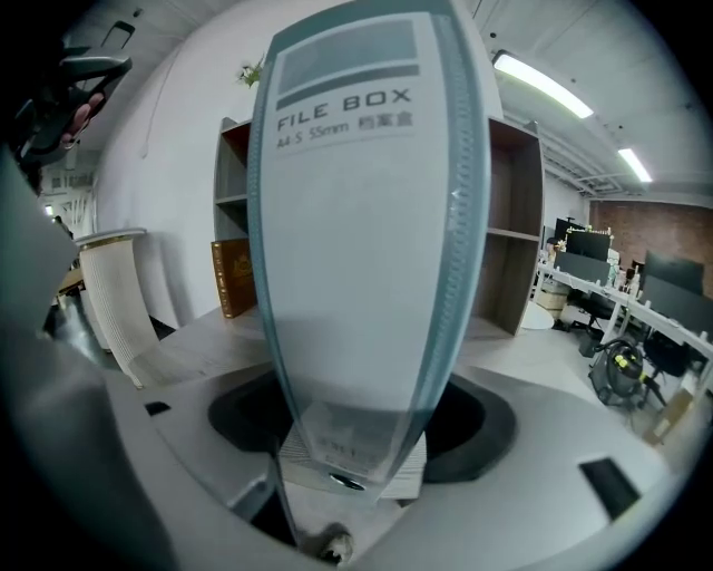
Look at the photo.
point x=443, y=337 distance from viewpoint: 1.6 in
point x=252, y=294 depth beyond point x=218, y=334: 6.0 in
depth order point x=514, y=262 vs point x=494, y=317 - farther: point x=494, y=317
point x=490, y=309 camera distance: 19.2 in
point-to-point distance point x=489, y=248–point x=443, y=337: 22.0 in
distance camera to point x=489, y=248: 17.3 in
